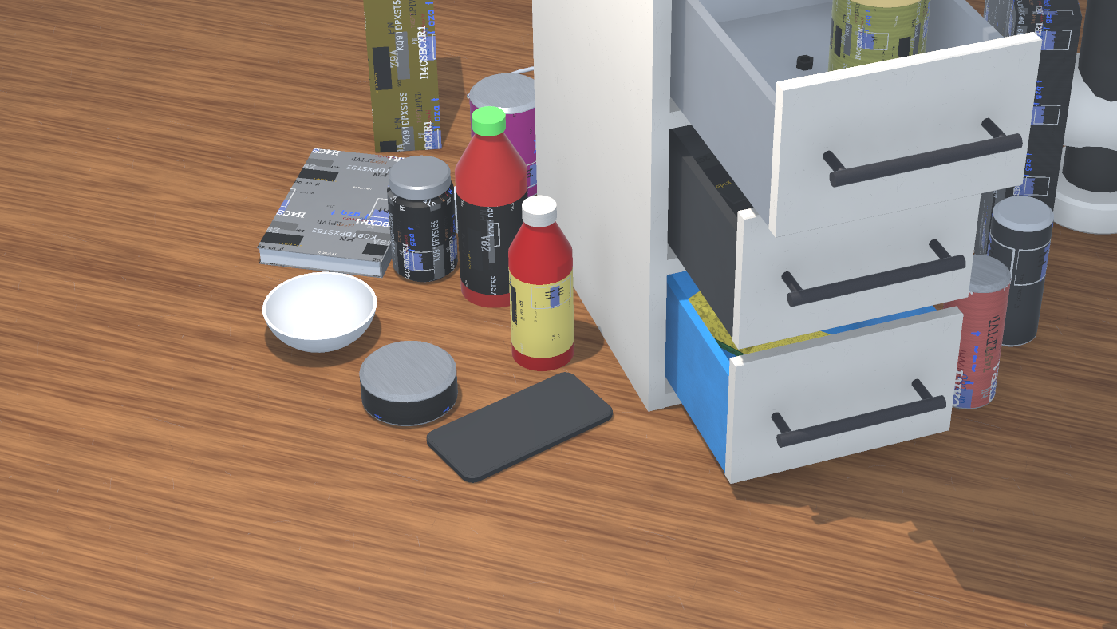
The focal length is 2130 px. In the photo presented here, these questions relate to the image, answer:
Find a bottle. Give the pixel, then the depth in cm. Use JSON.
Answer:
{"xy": [541, 289], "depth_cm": 185.5}

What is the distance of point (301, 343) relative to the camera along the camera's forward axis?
190.2cm

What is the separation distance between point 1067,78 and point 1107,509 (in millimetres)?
377

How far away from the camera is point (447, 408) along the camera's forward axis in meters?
1.857

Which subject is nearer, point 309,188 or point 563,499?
point 563,499

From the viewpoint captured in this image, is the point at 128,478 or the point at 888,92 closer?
the point at 888,92

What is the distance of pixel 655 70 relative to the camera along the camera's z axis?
5.435 ft

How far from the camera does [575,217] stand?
1954 mm

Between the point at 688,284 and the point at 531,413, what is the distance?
0.226m

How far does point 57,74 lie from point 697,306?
0.850 m

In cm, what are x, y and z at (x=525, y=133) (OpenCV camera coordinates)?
(-3.2, -17.7, 208.1)

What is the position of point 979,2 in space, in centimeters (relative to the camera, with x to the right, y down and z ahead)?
(48.3, -35.8, 244.3)

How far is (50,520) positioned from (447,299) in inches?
17.19

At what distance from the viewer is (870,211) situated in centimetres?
155.7

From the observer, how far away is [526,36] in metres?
2.397

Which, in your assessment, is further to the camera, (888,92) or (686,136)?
(686,136)

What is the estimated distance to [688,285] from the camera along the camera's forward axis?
1.980m

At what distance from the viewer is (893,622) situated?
165.1 cm
